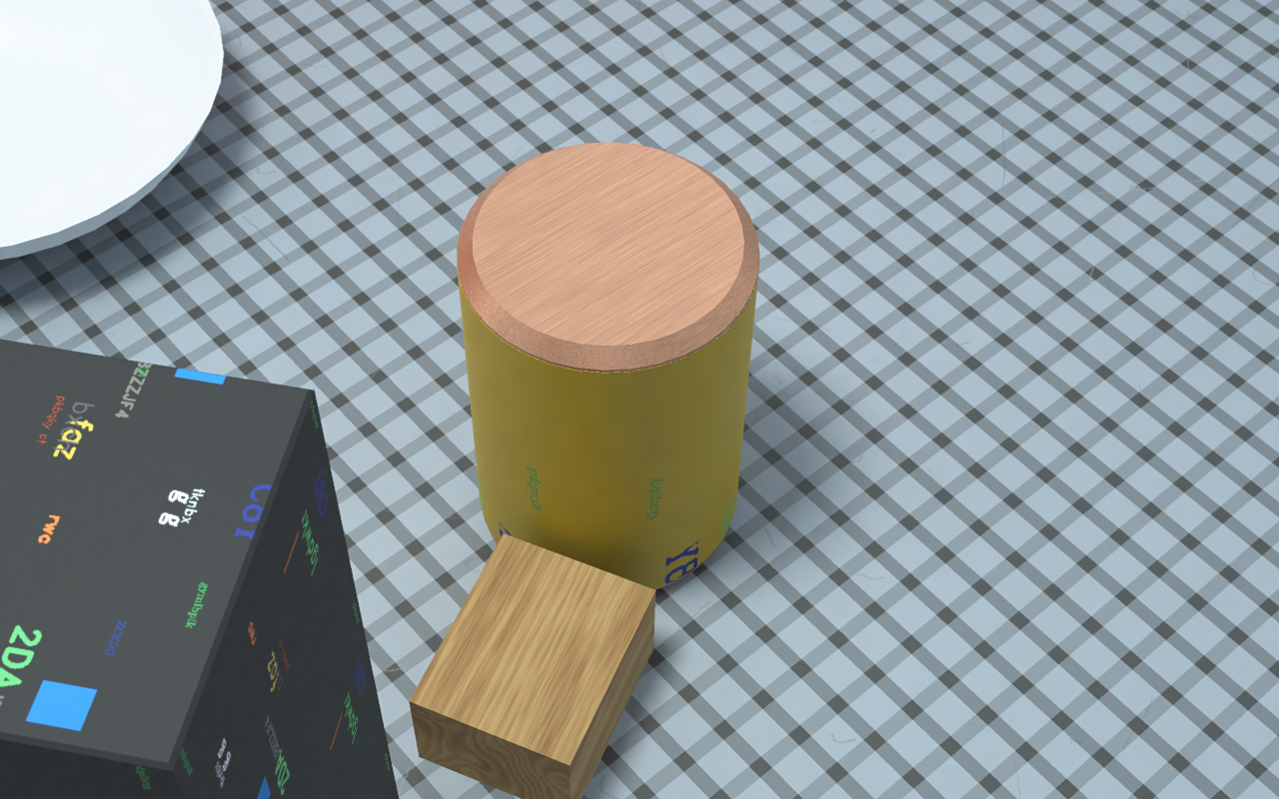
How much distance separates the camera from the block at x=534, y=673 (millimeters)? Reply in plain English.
The block at x=534, y=673 lies at roughly 474 millimetres from the camera.
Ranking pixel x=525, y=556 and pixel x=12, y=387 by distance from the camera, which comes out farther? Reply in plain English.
When pixel x=525, y=556 and pixel x=12, y=387 are compared by camera distance, the farther is pixel x=525, y=556.
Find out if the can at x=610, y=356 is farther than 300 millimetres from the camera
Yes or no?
Yes
